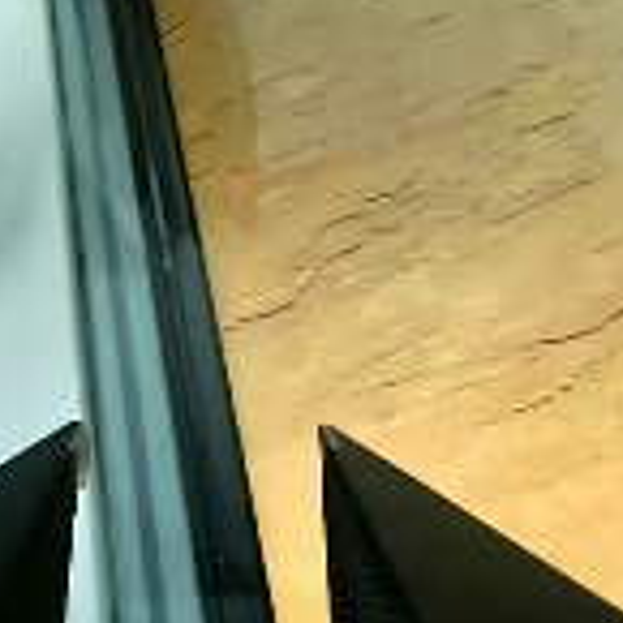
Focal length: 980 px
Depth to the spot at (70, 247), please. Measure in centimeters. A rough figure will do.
Approximately 54 cm
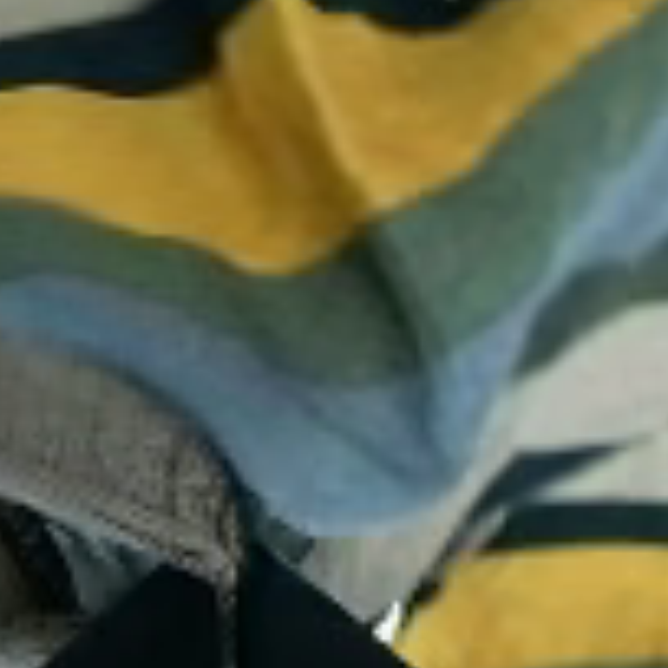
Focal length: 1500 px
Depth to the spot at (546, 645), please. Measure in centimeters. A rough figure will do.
Approximately 38 cm
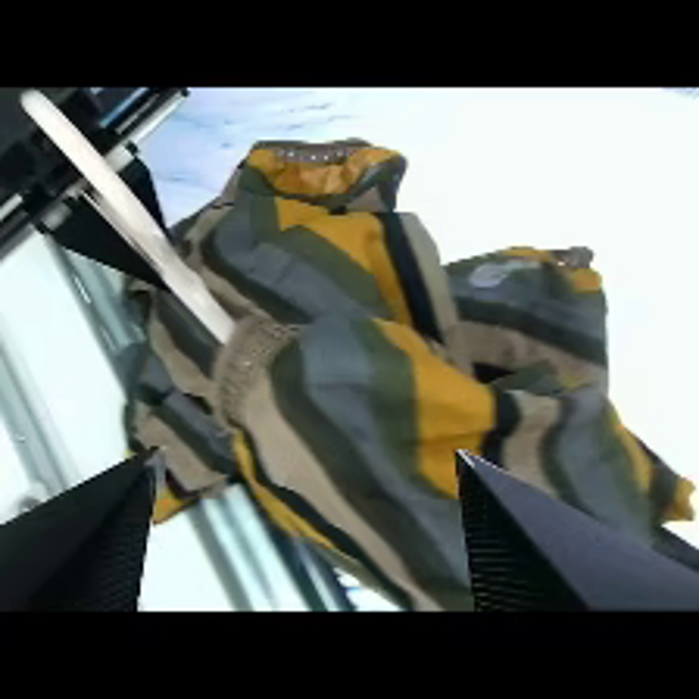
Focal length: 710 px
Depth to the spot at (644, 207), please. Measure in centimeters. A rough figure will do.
Approximately 42 cm
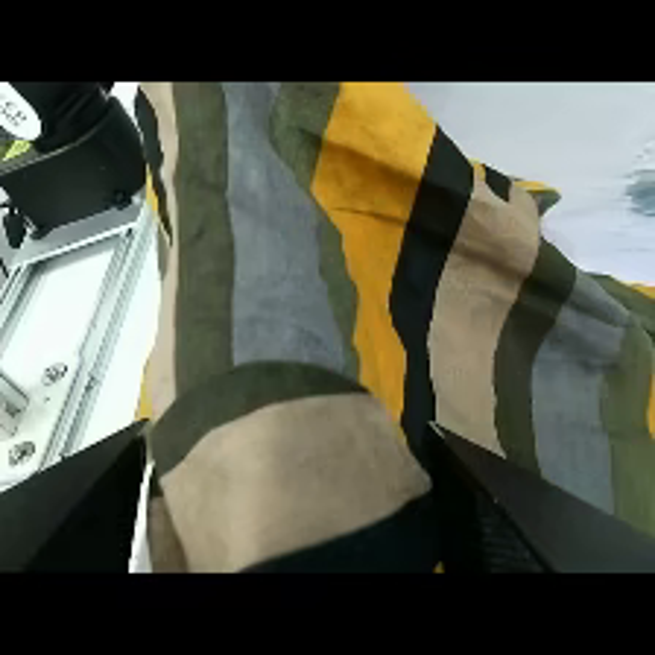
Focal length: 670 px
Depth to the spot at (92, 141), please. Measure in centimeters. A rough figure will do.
Approximately 62 cm
